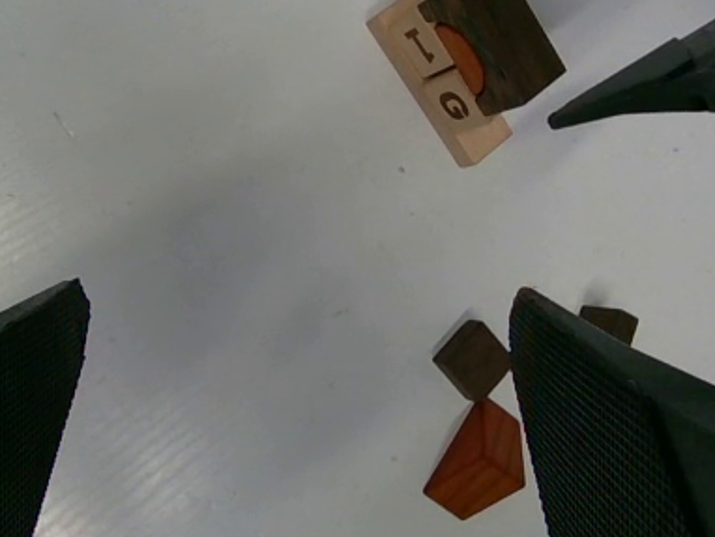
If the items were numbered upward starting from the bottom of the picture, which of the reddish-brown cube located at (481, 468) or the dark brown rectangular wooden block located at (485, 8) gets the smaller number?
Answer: The reddish-brown cube.
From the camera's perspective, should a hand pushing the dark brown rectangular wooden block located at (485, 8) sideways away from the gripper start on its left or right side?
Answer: Left.
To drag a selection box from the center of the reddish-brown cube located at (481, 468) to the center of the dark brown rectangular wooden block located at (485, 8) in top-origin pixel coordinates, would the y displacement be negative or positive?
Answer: Negative.
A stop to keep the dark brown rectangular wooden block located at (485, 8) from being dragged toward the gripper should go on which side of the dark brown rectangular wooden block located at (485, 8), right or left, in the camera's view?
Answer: Left.
